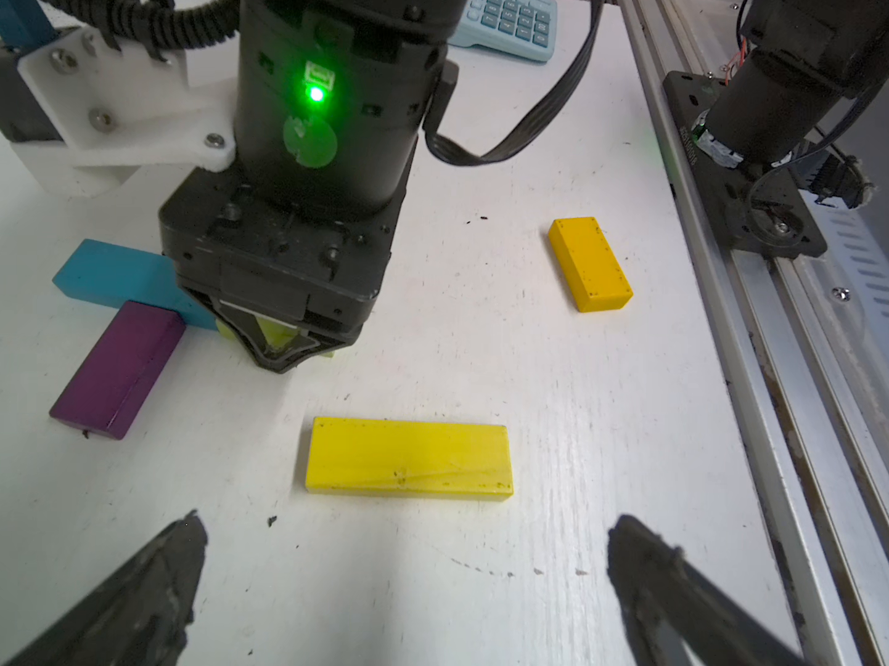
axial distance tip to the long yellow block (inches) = 2.8
